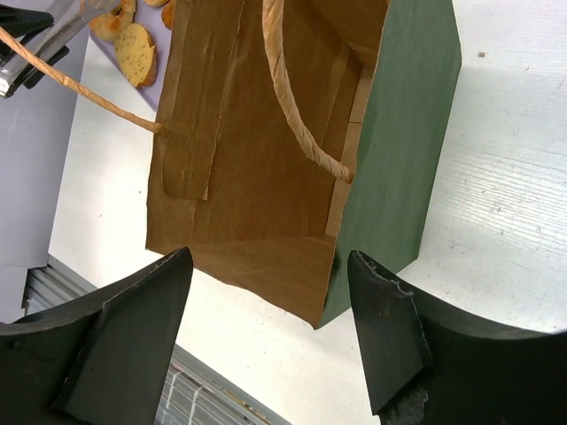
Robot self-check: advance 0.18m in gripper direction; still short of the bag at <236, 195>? nope
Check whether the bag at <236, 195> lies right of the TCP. nope
